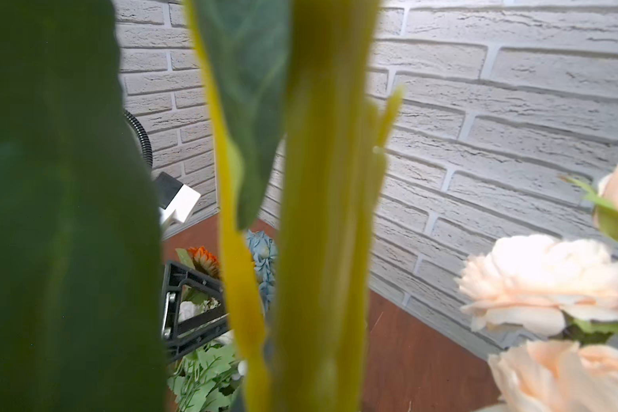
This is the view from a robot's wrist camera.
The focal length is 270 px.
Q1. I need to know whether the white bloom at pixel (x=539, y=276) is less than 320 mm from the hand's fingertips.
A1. Yes

